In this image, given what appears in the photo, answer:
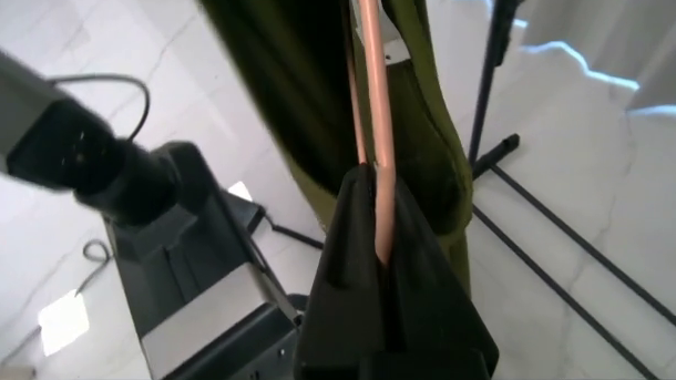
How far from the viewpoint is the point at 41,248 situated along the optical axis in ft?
4.211

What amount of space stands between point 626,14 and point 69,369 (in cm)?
191.4

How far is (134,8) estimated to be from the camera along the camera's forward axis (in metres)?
1.915

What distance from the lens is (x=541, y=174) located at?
1068 millimetres

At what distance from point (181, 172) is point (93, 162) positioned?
0.364 ft

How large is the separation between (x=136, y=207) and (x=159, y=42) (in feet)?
5.415

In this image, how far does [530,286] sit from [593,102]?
65.2 cm

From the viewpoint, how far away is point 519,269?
0.957 m

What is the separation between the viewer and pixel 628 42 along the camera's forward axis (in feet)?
3.402

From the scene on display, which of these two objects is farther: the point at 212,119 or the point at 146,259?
the point at 212,119

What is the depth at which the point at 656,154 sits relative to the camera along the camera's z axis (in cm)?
101.5

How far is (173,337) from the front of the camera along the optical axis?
365 millimetres

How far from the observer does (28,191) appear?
1438 millimetres

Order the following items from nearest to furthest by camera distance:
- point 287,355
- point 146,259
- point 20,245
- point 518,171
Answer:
point 287,355, point 146,259, point 518,171, point 20,245

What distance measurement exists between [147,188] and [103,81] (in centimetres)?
165.0

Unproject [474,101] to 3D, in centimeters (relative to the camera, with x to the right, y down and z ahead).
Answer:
(47.2, -30.8, 123.6)

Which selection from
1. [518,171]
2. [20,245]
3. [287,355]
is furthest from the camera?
[20,245]

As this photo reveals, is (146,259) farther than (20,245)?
No

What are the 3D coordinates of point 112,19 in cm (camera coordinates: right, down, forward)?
(-122.7, -92.8, 192.1)

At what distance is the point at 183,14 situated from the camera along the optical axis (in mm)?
1783

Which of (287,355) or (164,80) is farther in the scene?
(164,80)

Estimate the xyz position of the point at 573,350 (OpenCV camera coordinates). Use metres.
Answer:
(0.563, 0.385, 0.848)

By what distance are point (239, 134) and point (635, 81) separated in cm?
133.0
